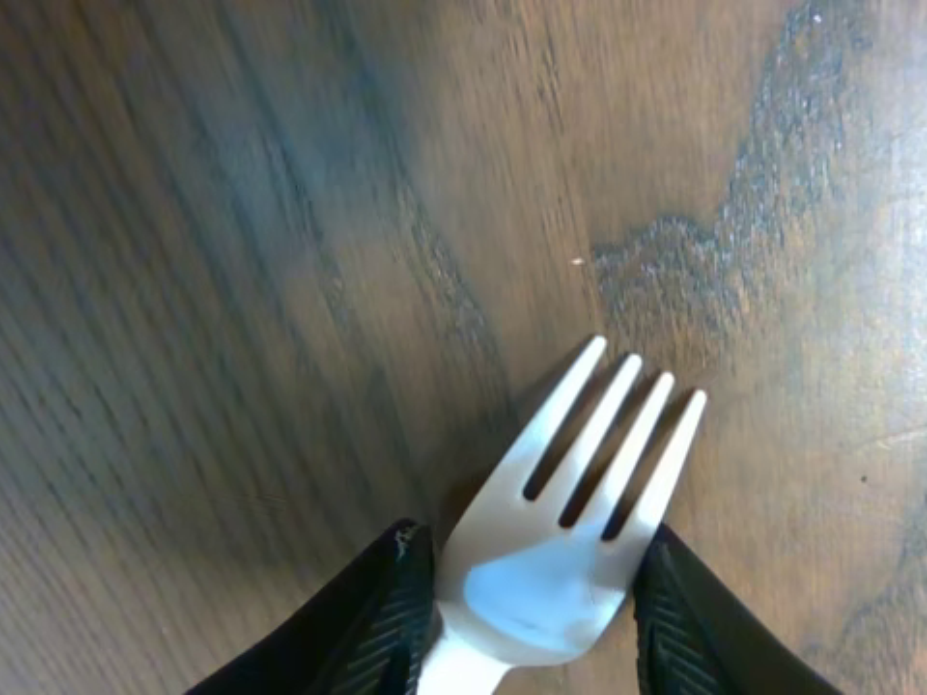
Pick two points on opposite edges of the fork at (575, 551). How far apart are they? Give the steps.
Physical span ≈ 2.5 cm
Endpoints: (477, 496), (630, 582)
Span in pixels = √((630 - 477)² + (582 - 496)²) = 176 px
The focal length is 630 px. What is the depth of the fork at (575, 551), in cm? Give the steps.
Depth = focal length · physical span / span in pixels = 630 · 2.5 / 176 = 8.9 cm
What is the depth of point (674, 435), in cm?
8.6
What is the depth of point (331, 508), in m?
0.103
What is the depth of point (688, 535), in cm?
9.3
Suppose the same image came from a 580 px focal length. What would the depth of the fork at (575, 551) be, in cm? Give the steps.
Depth = focal length · physical span / span in pixels = 580 · 2.5 / 176 = 8.2 cm
